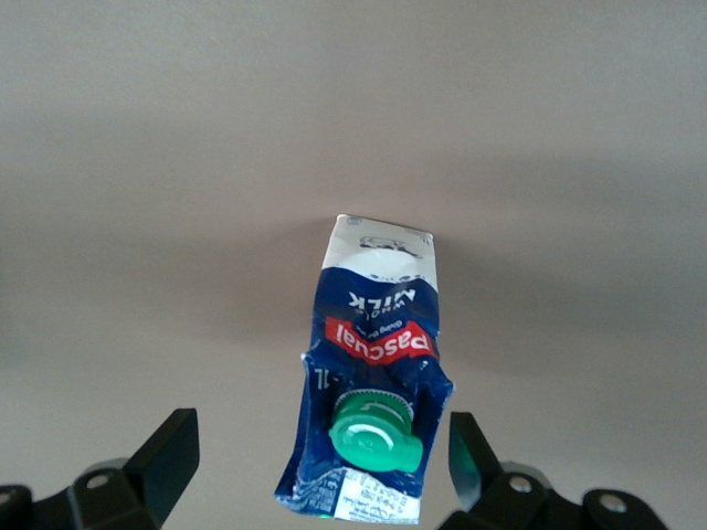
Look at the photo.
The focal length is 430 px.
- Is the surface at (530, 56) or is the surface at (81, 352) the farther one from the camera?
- the surface at (81, 352)
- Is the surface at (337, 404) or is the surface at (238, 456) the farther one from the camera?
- the surface at (238, 456)
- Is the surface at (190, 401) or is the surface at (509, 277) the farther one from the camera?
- the surface at (190, 401)
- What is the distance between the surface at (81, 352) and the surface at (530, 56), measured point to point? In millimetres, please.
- 455 millimetres
